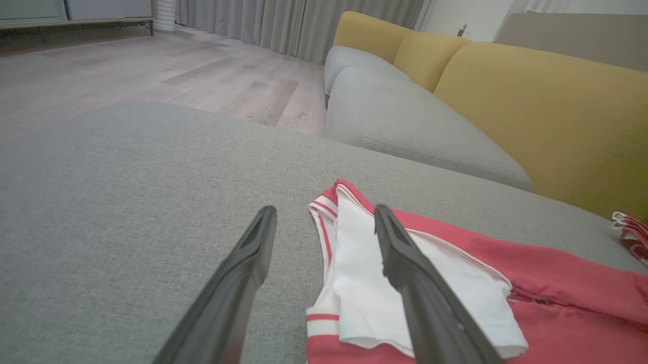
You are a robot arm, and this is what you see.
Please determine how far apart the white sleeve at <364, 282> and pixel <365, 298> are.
0.5 inches
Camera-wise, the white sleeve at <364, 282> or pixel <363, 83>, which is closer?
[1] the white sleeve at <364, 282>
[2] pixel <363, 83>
1
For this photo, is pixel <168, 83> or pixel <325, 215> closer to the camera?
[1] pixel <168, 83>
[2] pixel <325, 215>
2
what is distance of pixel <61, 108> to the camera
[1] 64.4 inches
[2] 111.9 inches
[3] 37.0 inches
3
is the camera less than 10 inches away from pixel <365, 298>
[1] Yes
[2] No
1
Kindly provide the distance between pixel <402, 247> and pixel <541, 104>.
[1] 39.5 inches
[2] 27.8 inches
1
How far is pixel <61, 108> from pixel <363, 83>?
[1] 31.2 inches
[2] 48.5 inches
2
